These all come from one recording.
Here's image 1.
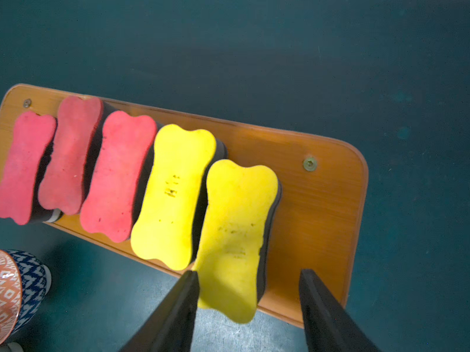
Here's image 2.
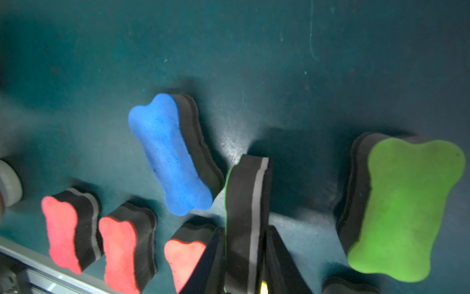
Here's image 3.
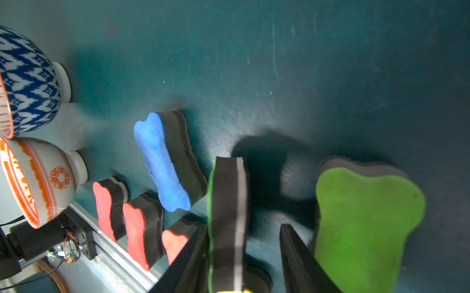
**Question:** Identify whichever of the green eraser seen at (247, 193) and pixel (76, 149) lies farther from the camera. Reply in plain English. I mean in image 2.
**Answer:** It would be pixel (76, 149).

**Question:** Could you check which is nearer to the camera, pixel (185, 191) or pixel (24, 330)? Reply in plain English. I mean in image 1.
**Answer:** Closer: pixel (185, 191)

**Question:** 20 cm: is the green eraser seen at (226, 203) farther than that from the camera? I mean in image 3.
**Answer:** no

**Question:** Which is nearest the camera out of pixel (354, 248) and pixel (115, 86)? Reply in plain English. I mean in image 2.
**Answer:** Pretty sure it's pixel (354, 248).

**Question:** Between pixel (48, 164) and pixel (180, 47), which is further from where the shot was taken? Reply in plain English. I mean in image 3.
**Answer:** It would be pixel (48, 164).

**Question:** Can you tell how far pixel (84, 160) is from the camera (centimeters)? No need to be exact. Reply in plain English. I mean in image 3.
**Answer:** That's 24 cm.

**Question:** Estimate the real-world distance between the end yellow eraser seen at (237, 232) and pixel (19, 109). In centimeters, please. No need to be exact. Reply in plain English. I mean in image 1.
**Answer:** Straight line: 22 cm.

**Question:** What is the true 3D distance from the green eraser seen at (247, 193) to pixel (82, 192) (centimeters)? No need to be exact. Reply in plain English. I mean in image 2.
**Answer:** I get 17 cm.

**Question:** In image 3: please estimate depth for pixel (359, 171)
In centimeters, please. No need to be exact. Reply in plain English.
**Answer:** 7 cm.

